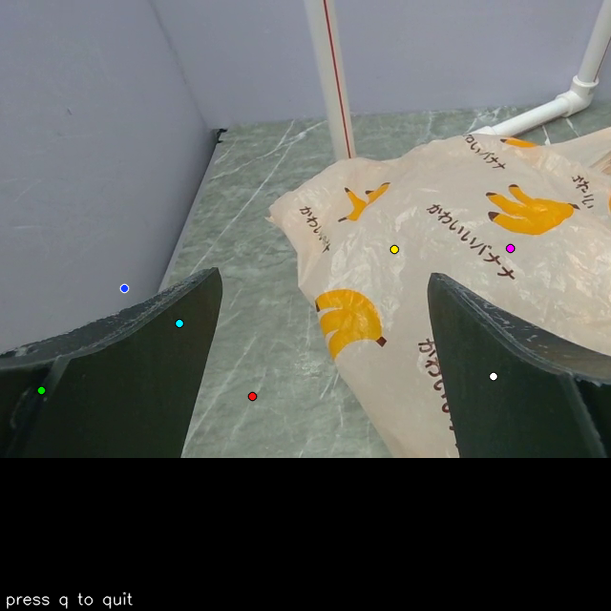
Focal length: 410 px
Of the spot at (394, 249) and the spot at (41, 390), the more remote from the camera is the spot at (394, 249).
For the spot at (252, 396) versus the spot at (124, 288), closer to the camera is the spot at (252, 396).
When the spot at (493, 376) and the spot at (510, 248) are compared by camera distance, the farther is the spot at (510, 248).
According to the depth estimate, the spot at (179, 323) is 115 millimetres from the camera.
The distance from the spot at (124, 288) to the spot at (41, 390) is 483 millimetres.
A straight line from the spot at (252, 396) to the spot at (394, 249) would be 233 millimetres long.
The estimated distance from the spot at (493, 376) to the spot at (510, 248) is 189 millimetres.
